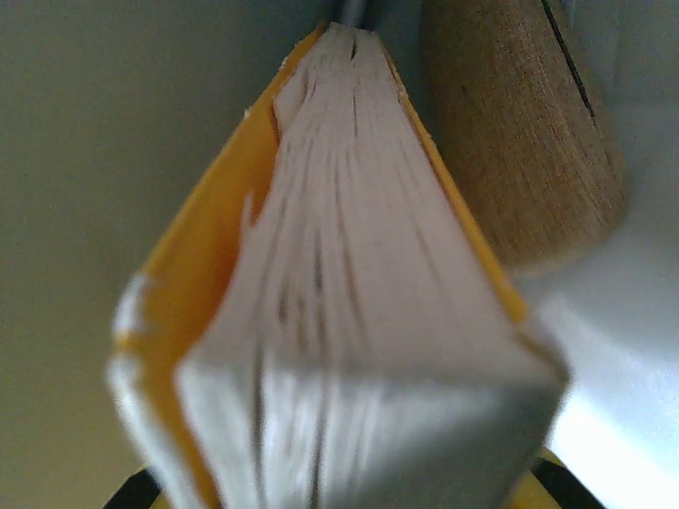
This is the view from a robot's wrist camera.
> Give me the depth of pixel (195, 488).
56 mm
> Give me the depth of pixel (194, 488).
56 mm
> Give me the depth of pixel (514, 471).
57 mm
> How much distance lies between pixel (194, 488) and pixel (514, 471), point to point?
44 mm
